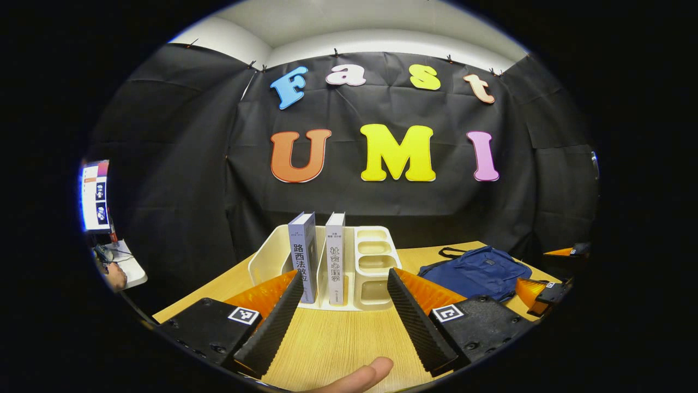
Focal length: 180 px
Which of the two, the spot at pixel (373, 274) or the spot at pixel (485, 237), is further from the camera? spot at pixel (485, 237)
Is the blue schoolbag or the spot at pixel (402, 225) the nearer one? blue schoolbag
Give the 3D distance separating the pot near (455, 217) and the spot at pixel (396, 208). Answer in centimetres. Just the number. no pot in view
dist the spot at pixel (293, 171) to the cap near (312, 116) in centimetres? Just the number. not in the image
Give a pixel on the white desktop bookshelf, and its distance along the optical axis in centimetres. (377, 273), 31.8 cm
